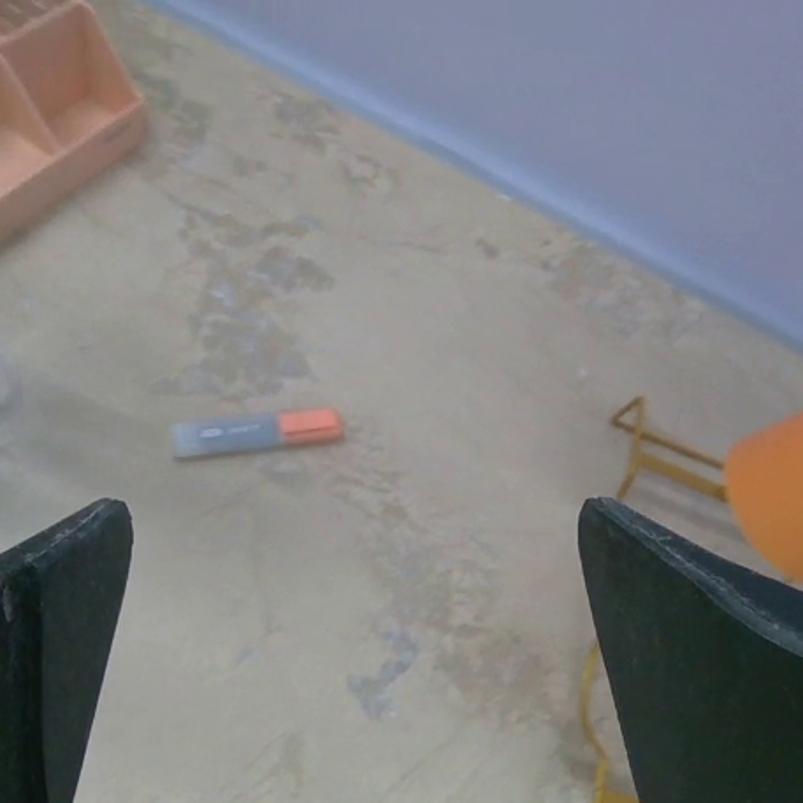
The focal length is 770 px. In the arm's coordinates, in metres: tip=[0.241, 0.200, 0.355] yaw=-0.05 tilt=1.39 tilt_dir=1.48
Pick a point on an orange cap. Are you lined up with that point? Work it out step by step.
Orange cap: at (313, 426)
Spot straight below the gripper: (224, 729)
Offset right in the image ≈ 0.044 m
Offset up in the image ≈ 0.196 m
Image right, in the arm's axes = (cos(yaw), sin(yaw)) = (cos(-0.05), sin(-0.05)) = (0.999, -0.050)
Image up, in the arm's axes = (-sin(yaw), cos(yaw)) = (0.050, 0.999)
Move = offset right · image right + offset up · image up = 0.044 · (0.999, -0.050) + 0.196 · (0.050, 0.999) = (0.054, 0.194) m
New position = tip + move = (0.241, 0.200) + (0.054, 0.194) = (0.295, 0.394) m
Distance to move = √(0.054² + 0.194²) = 0.201 m
Lined up (within 0.02 m)? 0.201 ≥ 0.02, so no
